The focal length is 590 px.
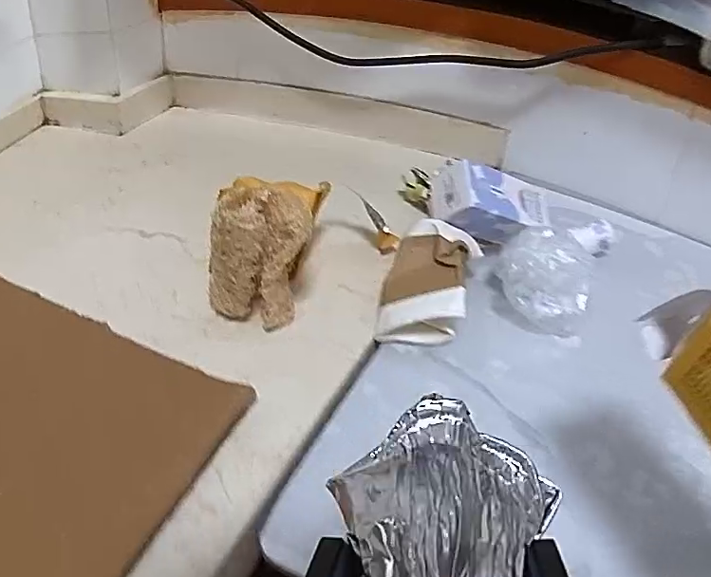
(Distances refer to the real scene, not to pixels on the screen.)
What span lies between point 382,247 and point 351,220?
4.9 centimetres

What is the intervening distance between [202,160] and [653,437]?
0.452m

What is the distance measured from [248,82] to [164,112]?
12.2 cm

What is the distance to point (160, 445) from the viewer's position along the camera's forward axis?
0.937 ft

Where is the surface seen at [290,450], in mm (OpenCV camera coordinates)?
(-34, 80, 285)

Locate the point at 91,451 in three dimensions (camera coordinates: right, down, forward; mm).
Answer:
(-144, 80, 282)

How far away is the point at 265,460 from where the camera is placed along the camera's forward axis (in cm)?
28.0

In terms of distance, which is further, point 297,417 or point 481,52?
point 481,52

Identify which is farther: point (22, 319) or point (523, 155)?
point (523, 155)

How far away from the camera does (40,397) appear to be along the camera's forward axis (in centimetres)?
31.2

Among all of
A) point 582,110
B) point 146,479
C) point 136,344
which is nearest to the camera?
point 146,479

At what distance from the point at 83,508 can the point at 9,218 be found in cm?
34.8

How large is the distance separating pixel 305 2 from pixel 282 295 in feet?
1.052

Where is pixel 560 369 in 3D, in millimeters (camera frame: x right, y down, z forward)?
(122, 47, 332)

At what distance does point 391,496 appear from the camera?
0.119 meters

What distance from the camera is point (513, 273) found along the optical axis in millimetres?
371

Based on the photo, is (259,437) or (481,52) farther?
(481,52)

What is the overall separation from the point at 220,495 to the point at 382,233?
0.225m

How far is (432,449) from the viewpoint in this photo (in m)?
0.126

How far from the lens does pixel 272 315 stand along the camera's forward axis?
13.75 inches

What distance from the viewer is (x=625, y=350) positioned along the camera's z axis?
1.145 feet

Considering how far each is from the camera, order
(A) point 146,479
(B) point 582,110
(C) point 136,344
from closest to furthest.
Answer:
(A) point 146,479, (C) point 136,344, (B) point 582,110

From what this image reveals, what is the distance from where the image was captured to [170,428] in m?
0.293
